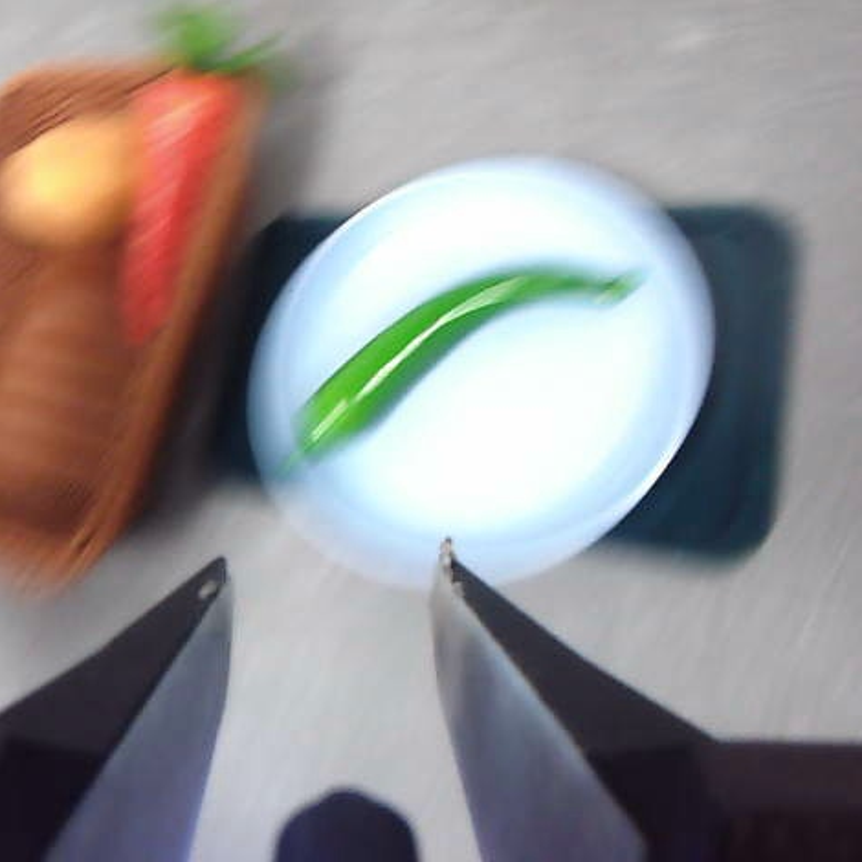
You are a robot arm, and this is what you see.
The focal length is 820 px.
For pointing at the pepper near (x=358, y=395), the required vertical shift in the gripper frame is down.
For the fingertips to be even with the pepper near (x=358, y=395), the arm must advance 25.3 centimetres.
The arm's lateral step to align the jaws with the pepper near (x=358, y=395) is 1.1 centimetres to the right.
